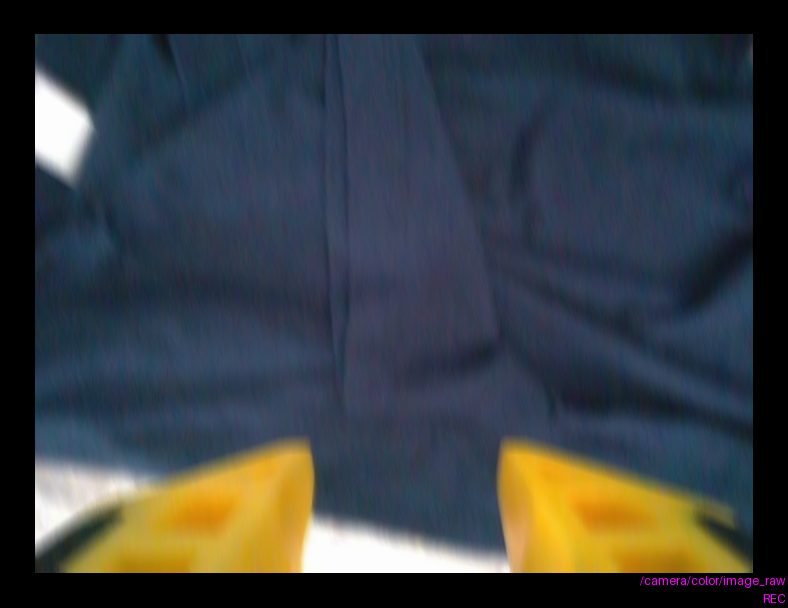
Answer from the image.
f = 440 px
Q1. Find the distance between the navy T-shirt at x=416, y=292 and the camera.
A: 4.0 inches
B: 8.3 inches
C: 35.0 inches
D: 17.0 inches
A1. B: 8.3 inches

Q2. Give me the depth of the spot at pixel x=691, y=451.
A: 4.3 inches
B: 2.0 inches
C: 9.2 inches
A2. C: 9.2 inches

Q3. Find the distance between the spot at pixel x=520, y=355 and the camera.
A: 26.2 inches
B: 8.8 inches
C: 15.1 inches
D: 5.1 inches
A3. B: 8.8 inches

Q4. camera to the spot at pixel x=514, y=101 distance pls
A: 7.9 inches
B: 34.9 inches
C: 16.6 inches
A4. A: 7.9 inches

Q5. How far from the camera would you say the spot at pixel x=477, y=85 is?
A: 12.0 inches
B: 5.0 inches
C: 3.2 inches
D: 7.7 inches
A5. D: 7.7 inches

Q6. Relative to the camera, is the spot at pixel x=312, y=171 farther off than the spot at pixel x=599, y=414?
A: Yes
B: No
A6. B: No

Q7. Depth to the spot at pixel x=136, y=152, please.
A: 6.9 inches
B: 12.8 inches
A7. A: 6.9 inches

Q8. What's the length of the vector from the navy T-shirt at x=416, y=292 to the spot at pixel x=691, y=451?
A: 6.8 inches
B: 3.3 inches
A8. A: 6.8 inches

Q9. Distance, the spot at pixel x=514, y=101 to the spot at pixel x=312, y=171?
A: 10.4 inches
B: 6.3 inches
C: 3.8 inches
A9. C: 3.8 inches

